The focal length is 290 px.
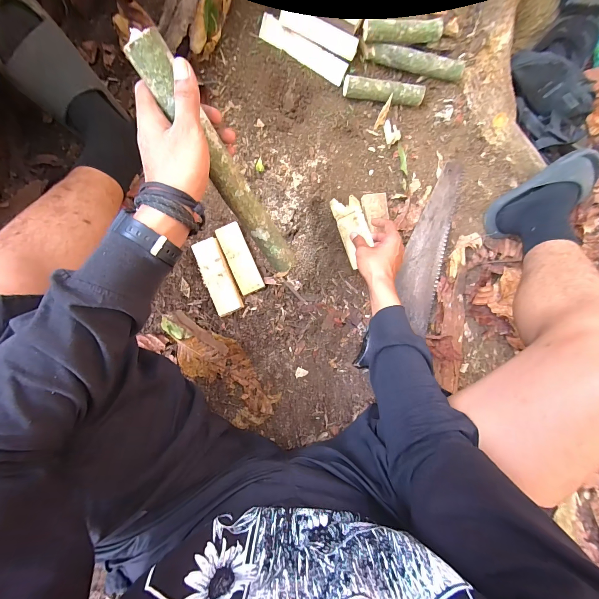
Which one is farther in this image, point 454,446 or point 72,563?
point 454,446

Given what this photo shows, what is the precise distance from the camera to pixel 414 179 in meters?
0.664

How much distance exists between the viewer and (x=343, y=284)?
641mm

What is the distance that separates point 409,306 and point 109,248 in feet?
1.839

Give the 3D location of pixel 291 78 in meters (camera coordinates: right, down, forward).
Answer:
(-0.016, -0.468, 0.615)

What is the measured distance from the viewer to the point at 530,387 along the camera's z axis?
1.142 feet

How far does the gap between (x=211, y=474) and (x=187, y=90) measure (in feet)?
1.481

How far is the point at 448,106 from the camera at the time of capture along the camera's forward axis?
25.74 inches

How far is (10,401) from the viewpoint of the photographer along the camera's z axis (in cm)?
21.7

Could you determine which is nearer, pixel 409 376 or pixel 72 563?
pixel 72 563

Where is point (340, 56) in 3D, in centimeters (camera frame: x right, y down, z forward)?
(8.4, -49.7, 59.3)

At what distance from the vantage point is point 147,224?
25.7cm

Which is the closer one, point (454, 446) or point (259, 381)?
point (454, 446)

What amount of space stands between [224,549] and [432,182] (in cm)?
74.9

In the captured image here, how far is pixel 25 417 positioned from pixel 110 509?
0.150 m

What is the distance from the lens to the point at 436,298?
642 mm

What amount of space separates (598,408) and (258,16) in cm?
84.4

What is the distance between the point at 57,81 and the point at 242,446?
68.7cm

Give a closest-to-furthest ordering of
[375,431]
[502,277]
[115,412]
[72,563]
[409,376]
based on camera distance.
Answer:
[72,563] → [115,412] → [409,376] → [375,431] → [502,277]

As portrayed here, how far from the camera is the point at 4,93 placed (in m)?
0.643

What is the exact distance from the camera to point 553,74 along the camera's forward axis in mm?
695

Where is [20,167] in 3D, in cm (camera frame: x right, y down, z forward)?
(-61.4, -29.1, 63.8)

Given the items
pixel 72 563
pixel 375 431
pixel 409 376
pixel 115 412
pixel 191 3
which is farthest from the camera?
pixel 191 3
